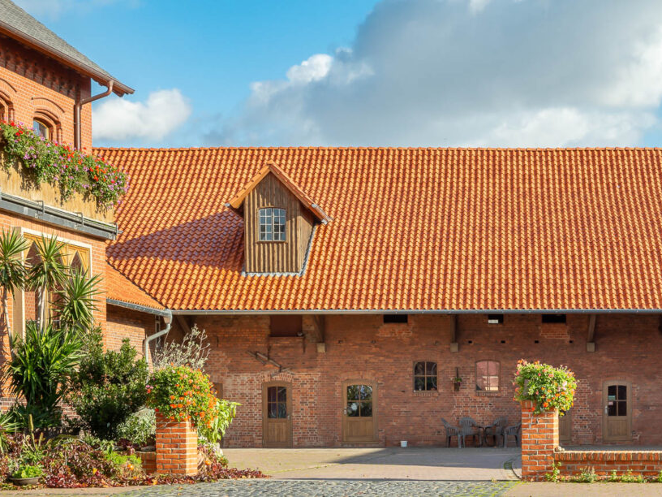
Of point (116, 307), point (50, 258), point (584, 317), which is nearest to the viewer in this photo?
point (50, 258)

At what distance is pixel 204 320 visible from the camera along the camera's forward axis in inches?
1082

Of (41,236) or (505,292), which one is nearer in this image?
(41,236)

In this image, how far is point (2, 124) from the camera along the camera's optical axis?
17.0 m

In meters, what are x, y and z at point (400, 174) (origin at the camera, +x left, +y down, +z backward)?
(-2.05, -2.20, -31.20)

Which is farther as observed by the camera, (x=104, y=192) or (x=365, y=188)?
(x=365, y=188)

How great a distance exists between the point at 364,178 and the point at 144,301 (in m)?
8.94

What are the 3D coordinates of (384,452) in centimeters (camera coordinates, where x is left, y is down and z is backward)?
(-128, 484, -2497)

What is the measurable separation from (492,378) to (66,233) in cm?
1268

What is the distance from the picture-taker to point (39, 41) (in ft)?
61.2

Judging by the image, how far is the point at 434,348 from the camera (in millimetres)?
27248

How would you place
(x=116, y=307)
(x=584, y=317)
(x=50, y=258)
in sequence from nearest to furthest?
(x=50, y=258) < (x=116, y=307) < (x=584, y=317)

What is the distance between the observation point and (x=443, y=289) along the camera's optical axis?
26.4m

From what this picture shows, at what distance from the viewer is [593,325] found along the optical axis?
2665 centimetres

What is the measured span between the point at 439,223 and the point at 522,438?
12.3 meters

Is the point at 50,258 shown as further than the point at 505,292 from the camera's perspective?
No

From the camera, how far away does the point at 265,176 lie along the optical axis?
91.0 ft

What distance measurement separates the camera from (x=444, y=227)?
94.2ft

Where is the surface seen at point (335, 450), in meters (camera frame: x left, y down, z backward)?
(-0.11, 4.93, -25.78)

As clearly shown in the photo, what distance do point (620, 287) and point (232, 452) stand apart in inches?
410

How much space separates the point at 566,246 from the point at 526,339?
9.00 ft

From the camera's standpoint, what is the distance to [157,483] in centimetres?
1622

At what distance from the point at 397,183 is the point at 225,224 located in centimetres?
530
